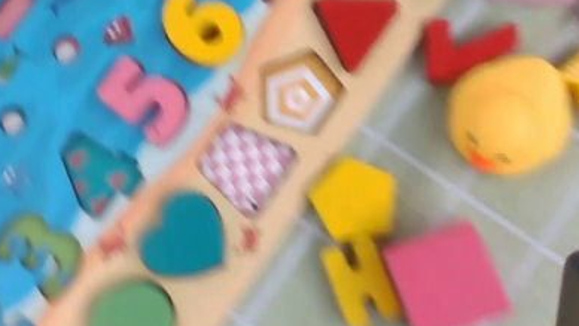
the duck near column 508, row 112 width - 4.9 cm.
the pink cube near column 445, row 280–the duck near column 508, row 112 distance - 6.9 cm.
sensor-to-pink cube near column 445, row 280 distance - 33.7 cm.
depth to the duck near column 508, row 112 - 35.2 cm.
